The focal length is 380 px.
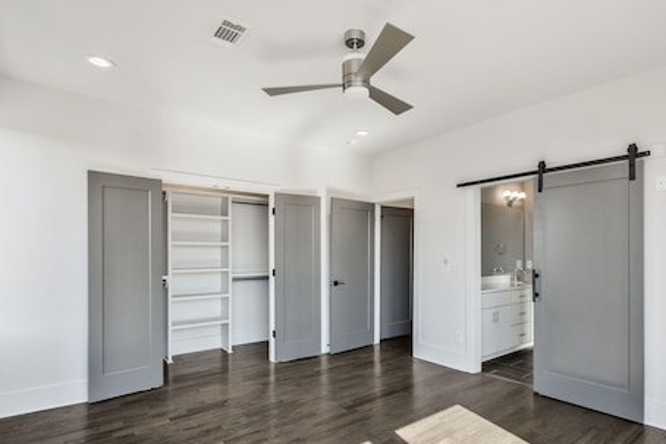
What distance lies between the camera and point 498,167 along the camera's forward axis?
12.9 feet

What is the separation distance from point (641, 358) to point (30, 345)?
503cm

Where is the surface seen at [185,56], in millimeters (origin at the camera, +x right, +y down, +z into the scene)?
(-1066, -1199, 3011)

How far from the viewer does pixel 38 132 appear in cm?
355

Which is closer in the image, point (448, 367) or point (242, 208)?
point (448, 367)

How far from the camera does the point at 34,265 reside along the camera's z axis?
3431mm

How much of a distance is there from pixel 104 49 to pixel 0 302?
87.2 inches

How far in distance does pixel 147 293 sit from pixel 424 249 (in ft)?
10.3

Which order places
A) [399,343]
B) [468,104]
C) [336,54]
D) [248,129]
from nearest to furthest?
[336,54] → [468,104] → [248,129] → [399,343]

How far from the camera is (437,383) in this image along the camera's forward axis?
3.71 meters

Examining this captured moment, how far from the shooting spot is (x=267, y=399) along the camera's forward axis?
3399 millimetres

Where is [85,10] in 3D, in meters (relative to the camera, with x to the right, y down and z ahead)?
(-1.46, -1.25, 2.53)

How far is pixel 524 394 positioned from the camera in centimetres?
331

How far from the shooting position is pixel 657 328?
2664mm

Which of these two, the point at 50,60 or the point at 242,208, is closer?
the point at 50,60

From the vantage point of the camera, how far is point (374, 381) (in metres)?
3.81

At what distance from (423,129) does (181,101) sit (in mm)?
2572

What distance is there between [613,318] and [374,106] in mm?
2842

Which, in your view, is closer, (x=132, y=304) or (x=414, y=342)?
(x=132, y=304)

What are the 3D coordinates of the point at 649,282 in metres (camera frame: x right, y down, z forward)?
(2.47, 0.47, 2.73)

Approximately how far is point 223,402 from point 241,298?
2.25 metres

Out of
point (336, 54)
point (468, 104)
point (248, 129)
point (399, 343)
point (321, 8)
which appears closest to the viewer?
point (321, 8)

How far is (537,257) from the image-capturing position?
3448 millimetres
